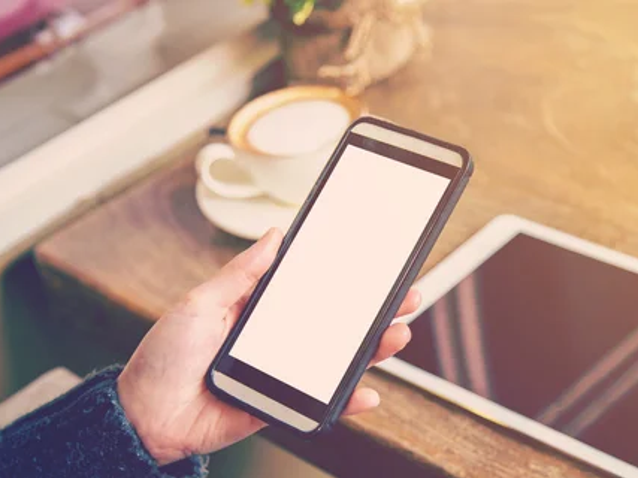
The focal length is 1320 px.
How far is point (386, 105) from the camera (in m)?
0.95
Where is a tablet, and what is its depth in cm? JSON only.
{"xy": [598, 350], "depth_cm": 73.2}
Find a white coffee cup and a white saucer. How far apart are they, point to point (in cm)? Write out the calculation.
White coffee cup: pixel (278, 144), depth ≈ 83.1 cm
White saucer: pixel (244, 214), depth ≈ 83.6 cm
Offset in the image plane ≈ 4.9 cm
Depth offset = 83.6 − 83.1 = 0.5 cm
Total distance = √(offset in the image plane² + depth offset²) = √(4.9² + 0.5²) = 4.9 cm
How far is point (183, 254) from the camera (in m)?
0.83
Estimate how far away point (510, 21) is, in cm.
104.9
